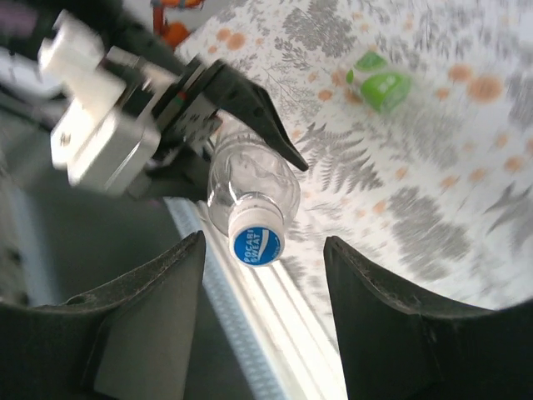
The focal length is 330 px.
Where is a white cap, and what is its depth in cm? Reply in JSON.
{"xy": [256, 244], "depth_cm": 16.9}
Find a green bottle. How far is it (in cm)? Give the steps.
Position in the image: (379, 83)
Edge pixels: (361, 96), (387, 62)
Span in the image = sqrt((387 - 361)^2 + (96 - 62)^2) = 43 px
True span ≈ 5.8 cm
Distance = focal length * true span / span in the image = 330 * 5.8 / 43 = 44.5 cm
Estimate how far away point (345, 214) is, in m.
0.487
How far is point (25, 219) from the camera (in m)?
0.766
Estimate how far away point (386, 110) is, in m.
0.486
